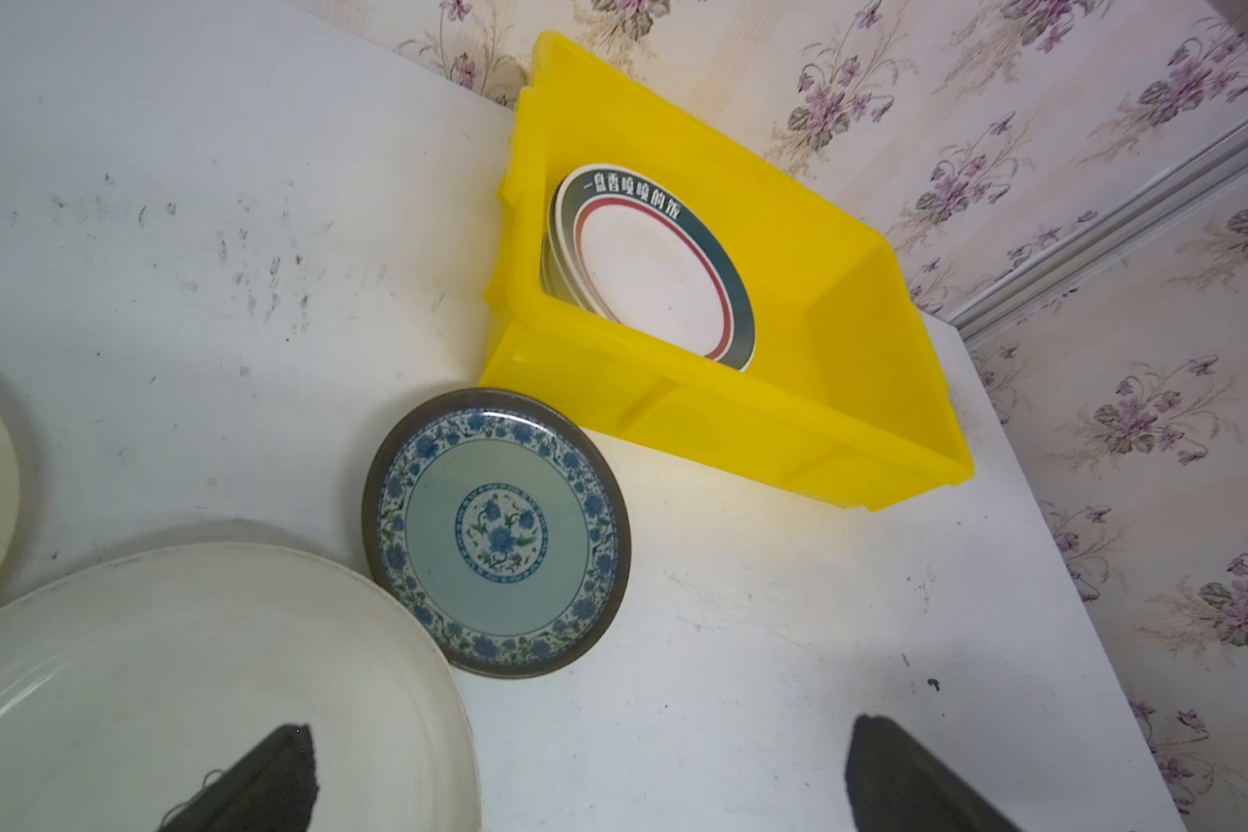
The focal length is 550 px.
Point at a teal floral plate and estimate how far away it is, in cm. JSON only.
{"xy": [495, 524], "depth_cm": 30.6}
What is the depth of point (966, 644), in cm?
47.0
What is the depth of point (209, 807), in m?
0.07
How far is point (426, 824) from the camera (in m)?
0.23
